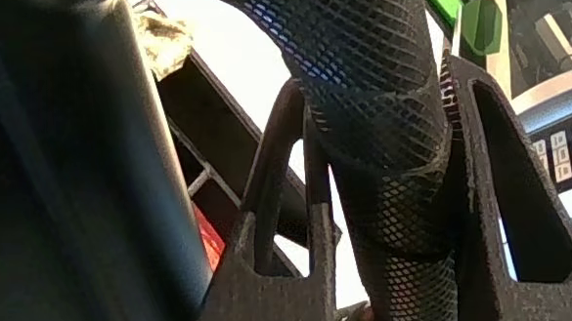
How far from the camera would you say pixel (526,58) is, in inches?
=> About 27.6 inches.
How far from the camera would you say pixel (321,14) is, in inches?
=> About 3.1 inches.
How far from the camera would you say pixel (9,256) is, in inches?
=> About 3.9 inches.
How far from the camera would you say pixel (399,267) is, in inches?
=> About 4.2 inches.
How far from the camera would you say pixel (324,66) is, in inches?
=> About 3.3 inches.
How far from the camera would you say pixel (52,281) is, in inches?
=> About 4.1 inches.
